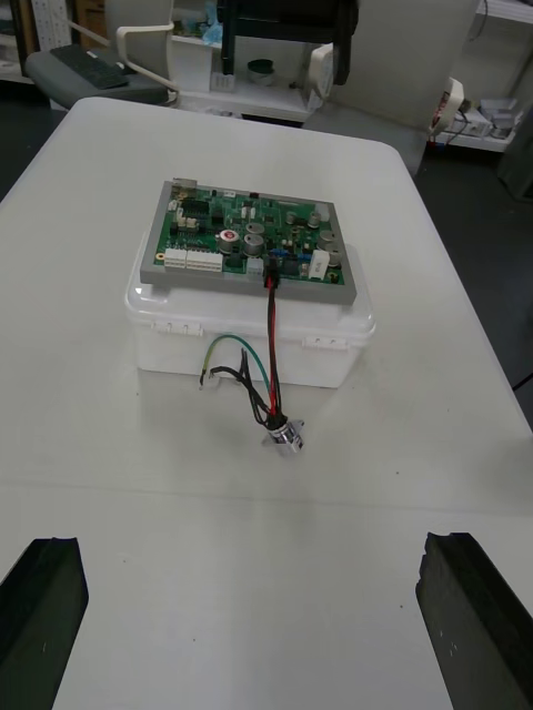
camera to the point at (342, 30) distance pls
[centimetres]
That's 39.0cm.
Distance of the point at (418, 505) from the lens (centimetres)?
Depth: 43.3cm.
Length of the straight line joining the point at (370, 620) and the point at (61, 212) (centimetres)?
Around 66.5cm, point to point.
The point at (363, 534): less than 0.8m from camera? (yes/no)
Yes
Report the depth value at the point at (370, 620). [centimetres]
I'd estimate 35.8cm.
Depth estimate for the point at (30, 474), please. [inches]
15.4in or so.
